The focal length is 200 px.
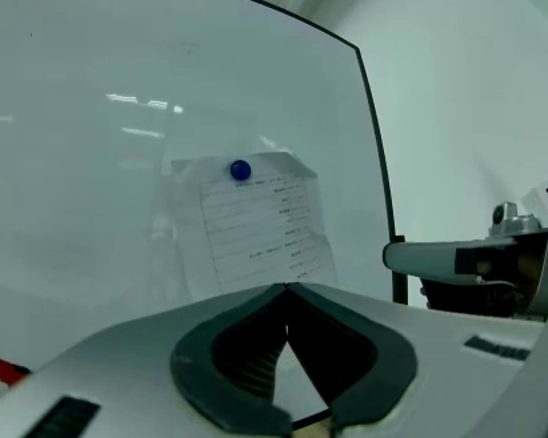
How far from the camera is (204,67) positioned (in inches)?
10.80

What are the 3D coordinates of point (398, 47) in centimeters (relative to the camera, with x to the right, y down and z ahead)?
(72.1, -96.6, 78.0)

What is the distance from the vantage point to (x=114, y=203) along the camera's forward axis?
0.21 m

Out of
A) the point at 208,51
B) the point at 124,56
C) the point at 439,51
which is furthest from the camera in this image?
the point at 439,51

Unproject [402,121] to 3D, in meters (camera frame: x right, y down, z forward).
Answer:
(0.646, -0.471, 0.823)

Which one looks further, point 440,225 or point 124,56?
point 440,225

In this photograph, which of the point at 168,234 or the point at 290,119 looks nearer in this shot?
the point at 168,234

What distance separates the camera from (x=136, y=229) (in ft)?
0.73

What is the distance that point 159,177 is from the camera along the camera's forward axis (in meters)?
0.24

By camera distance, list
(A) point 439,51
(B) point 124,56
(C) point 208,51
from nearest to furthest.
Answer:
(B) point 124,56
(C) point 208,51
(A) point 439,51

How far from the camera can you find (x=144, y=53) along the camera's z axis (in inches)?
9.15

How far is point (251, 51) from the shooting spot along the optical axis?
1.030 ft

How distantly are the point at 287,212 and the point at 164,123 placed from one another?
0.22 m

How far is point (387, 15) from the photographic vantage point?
31.25 inches

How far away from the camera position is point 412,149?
781mm

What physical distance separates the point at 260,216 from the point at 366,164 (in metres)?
0.27

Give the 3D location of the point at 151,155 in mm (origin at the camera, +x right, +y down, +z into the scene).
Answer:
(-165, -81, 236)

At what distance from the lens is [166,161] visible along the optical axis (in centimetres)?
24.3

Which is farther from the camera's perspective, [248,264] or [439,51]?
[439,51]

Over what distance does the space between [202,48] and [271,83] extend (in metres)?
0.15

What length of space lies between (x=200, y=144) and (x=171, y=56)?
0.18 metres

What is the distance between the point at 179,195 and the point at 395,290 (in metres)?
0.44

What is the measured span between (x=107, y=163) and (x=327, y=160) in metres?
0.35
